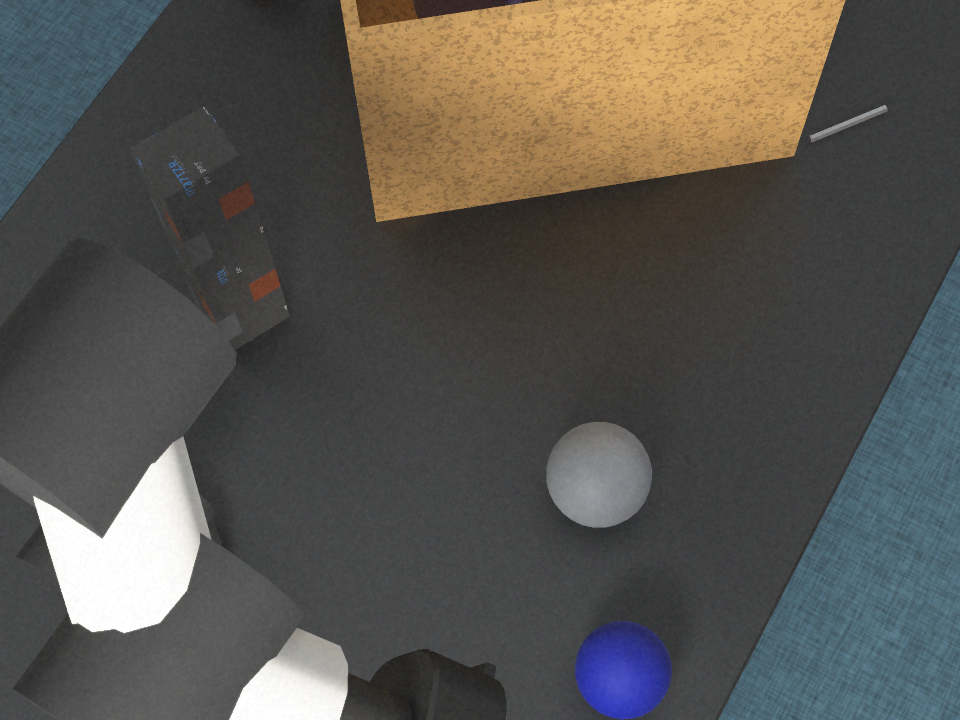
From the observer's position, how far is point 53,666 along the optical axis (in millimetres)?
601

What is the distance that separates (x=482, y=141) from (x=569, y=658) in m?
0.337

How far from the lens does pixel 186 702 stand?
0.599m

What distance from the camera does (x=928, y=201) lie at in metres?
1.112

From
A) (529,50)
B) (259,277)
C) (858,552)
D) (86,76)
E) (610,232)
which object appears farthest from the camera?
(86,76)

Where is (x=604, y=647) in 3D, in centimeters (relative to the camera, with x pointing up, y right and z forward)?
(-17.0, 7.4, 93.8)

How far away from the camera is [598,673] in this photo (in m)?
0.934

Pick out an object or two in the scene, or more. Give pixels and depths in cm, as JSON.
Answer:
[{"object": "ball", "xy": [623, 670], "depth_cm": 93.0}]

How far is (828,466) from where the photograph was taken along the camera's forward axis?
1.037 m

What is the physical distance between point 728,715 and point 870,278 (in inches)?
26.58

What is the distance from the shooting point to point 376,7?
117.8 cm

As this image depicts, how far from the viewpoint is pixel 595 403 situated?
105.7cm

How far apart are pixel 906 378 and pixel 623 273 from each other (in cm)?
76.7

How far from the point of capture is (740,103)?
1.047 m

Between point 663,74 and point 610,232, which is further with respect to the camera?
point 610,232

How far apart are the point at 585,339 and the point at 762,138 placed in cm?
18.7

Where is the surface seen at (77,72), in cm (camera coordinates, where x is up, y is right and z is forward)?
(35.0, -49.0, 193.1)

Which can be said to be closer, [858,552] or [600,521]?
[600,521]
